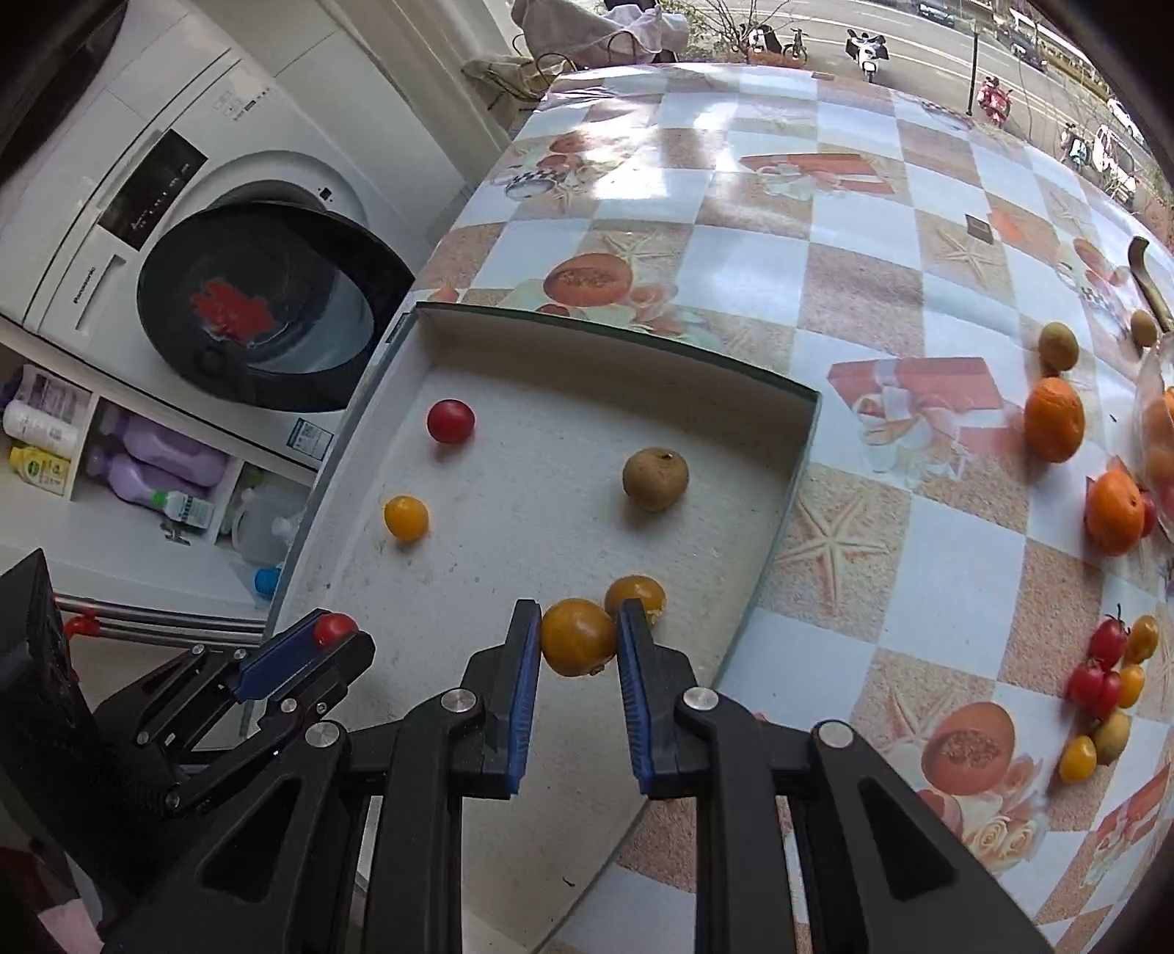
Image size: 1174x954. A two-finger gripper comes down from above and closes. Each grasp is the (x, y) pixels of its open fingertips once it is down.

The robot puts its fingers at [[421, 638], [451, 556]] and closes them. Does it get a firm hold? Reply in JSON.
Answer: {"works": false, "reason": "misses"}

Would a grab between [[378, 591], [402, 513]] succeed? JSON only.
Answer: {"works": false, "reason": "finger_hits_object"}

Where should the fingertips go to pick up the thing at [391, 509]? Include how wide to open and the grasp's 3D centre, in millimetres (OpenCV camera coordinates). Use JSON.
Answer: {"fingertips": [[401, 561], [429, 482]], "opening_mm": 42, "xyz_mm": [-80, 10, 216]}

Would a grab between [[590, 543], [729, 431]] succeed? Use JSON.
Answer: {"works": true}

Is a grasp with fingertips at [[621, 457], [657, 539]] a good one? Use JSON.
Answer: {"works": true}

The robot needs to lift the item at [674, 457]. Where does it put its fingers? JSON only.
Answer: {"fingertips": [[609, 514], [712, 460]]}

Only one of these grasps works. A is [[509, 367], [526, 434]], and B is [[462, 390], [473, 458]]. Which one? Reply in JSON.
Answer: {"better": "B", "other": "misses"}

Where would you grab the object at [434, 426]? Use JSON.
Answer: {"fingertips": [[432, 463], [484, 393]]}

